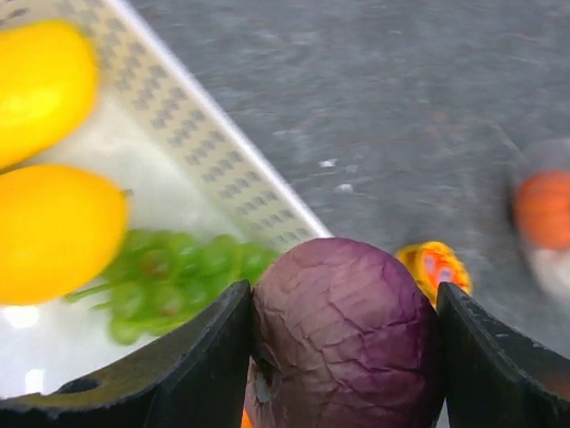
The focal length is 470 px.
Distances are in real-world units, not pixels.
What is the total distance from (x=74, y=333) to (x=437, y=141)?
33.4 centimetres

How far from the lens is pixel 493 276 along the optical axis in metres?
0.44

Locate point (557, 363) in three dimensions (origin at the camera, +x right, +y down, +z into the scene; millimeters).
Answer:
(48, 27, 77)

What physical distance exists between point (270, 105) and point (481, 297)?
26.5cm

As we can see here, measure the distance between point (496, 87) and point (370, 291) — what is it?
449 millimetres

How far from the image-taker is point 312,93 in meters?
0.39

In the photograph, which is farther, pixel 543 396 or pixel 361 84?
pixel 361 84

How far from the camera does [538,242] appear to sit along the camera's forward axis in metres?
0.42

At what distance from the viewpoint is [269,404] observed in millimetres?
124

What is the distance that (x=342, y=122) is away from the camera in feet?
1.30

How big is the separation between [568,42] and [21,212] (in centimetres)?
61.6

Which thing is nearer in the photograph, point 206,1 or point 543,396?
point 543,396

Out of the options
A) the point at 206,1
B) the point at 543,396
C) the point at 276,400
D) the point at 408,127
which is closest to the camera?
the point at 543,396

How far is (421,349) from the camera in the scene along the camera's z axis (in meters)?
0.12

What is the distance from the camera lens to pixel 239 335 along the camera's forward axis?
0.384ft

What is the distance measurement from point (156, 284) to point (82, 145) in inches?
3.96

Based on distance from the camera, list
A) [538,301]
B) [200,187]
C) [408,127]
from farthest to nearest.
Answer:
[538,301] → [408,127] → [200,187]

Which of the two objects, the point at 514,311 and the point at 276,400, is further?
the point at 514,311

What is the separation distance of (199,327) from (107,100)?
9.94 inches

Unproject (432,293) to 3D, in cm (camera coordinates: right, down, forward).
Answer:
(12.0, 6.5, 37.0)

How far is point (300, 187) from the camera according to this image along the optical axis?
0.37 metres

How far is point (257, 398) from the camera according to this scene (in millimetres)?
129

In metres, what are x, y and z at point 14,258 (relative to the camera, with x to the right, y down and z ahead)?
(-0.124, 0.021, 0.238)
